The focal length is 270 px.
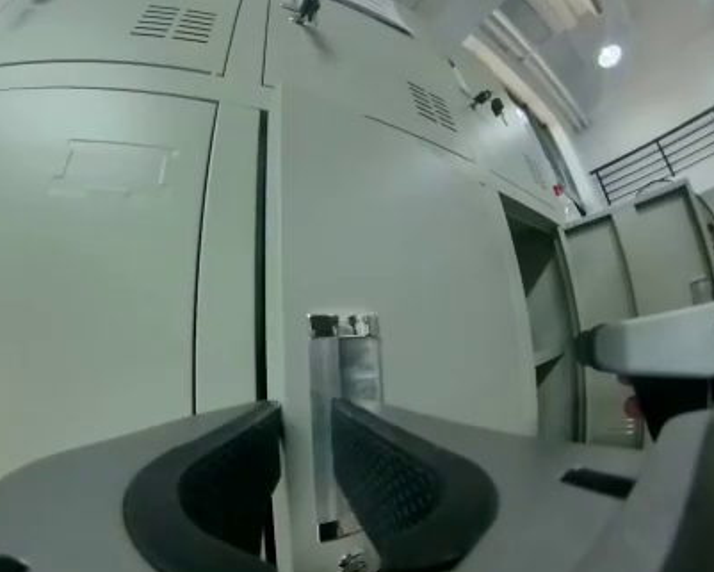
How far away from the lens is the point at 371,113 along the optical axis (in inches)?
8.85

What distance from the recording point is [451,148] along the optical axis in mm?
285

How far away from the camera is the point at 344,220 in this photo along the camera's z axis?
15.4 centimetres

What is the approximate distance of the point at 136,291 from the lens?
9.9cm

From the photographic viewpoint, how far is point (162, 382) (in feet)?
0.321

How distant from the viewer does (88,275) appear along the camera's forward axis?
0.087m

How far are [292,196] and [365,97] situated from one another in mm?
160

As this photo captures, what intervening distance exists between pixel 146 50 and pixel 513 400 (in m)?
0.432

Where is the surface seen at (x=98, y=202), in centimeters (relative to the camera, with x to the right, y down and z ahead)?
(-12.8, -4.3, 9.4)

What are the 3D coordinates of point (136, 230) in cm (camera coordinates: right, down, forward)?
(-10.8, -2.7, 10.3)

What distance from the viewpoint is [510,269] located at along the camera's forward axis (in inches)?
11.26

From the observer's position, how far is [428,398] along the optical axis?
0.162 meters

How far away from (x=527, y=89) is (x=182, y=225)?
5.801 meters

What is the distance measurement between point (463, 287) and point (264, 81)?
23.3 centimetres

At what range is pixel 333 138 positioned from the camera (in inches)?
7.03

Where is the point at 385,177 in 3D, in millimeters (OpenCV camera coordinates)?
(22, -77, 184)

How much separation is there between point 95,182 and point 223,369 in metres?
0.121

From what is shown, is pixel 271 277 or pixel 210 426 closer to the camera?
pixel 210 426

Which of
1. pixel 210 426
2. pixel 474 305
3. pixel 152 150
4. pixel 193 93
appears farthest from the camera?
pixel 474 305

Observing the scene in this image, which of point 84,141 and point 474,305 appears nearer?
point 84,141

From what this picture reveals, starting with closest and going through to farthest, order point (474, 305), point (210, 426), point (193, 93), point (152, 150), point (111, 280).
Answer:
point (210, 426) → point (111, 280) → point (152, 150) → point (193, 93) → point (474, 305)

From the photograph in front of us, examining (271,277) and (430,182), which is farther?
(430,182)

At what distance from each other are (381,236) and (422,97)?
0.810 feet
